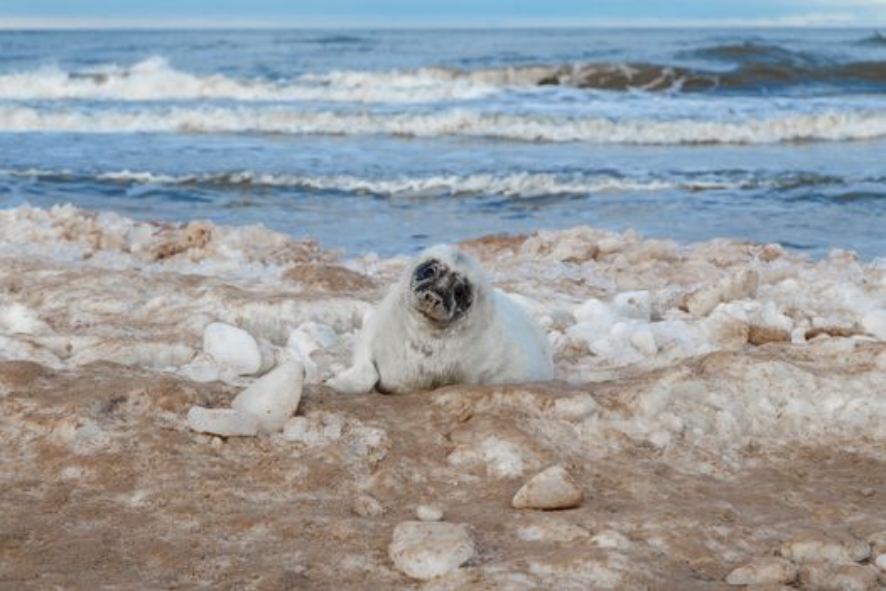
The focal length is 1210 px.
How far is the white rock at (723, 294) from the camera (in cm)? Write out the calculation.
Endpoints: (679, 308), (758, 278)
Real size ≈ 43.6 cm
Size in the image = √((758 − 679)² + (308 − 278)²) = 85 px
Depth = focal length × real size / size in the image = 1210 × 43.6 / 85 = 620.7 cm
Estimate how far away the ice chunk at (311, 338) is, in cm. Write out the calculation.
Endpoints: (287, 338), (337, 338)
Real size ≈ 22.2 cm
Size in the image = 337 − 287 = 50 px
Depth = focal length × real size / size in the image = 1210 × 22.2 / 50 = 537.2 cm
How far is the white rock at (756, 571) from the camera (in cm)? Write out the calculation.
Endpoints: (726, 576), (797, 573)
Real size ≈ 17.7 cm
Size in the image = √((797 − 726)² + (576 − 573)²) = 71 px
Depth = focal length × real size / size in the image = 1210 × 17.7 / 71 = 301.6 cm
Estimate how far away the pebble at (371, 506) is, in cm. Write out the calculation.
Endpoints: (352, 507), (386, 508)
Real size ≈ 9.9 cm
Size in the image = √((386 − 352)² + (508 − 507)²) = 34 px
Depth = focal length × real size / size in the image = 1210 × 9.9 / 34 = 352.3 cm
